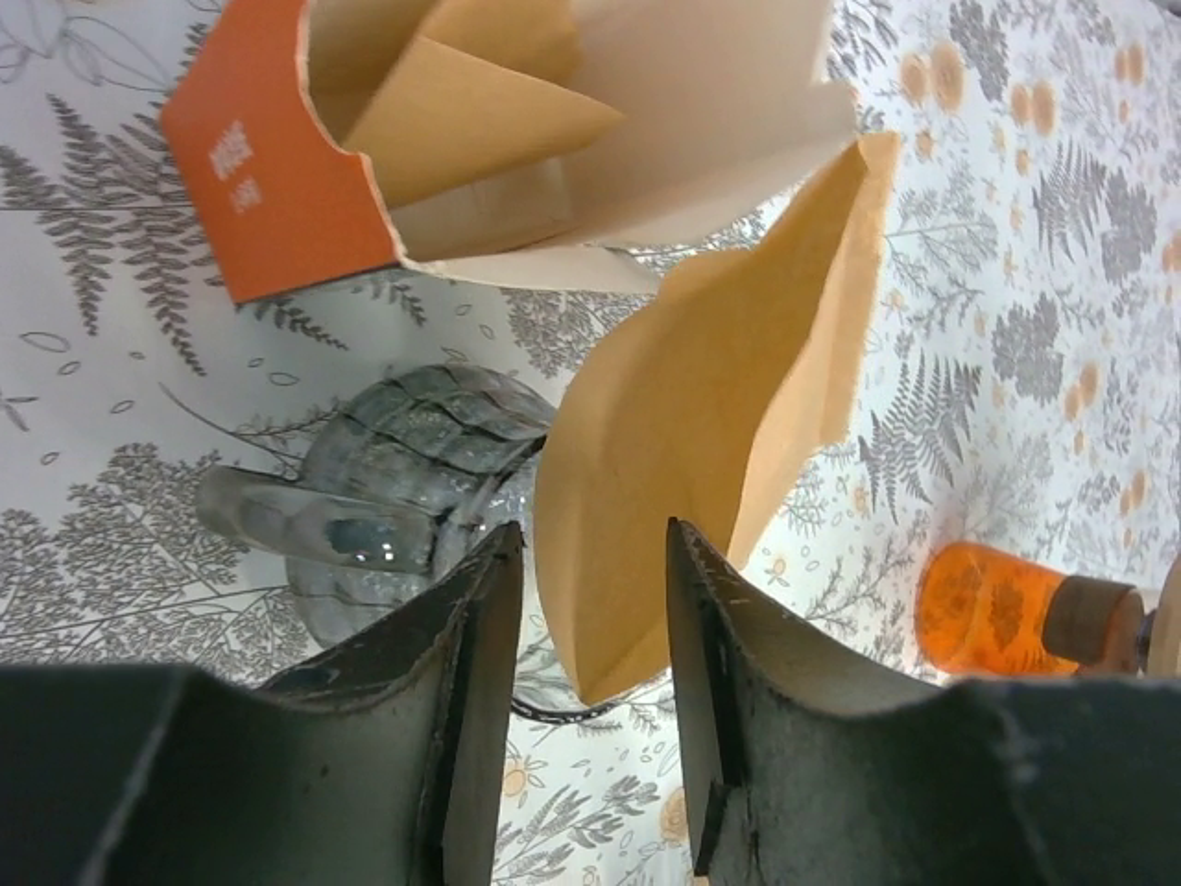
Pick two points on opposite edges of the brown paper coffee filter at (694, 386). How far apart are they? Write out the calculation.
True size ~ 5.4 cm
Edge pixels: (616, 329), (800, 462)
Size in the image = sqrt((800 - 616)**2 + (462 - 329)**2) = 227 px
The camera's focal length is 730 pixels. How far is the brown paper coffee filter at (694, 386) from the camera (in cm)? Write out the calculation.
Depth = focal length * true size / size in the image = 730 * 5.4 / 227 = 17.4 cm
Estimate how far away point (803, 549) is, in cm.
39.2
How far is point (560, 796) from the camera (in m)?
0.300
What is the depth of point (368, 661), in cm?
7.8
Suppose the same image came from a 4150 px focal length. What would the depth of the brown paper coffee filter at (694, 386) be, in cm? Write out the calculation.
Depth = focal length * true size / size in the image = 4150 * 5.4 / 227 = 98.7 cm
